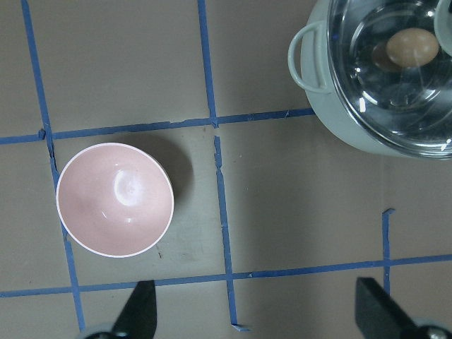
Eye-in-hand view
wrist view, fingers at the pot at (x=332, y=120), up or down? The answer is up.
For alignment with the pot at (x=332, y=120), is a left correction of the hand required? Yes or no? no
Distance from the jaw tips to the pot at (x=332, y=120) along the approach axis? Approximately 22.3 centimeters.
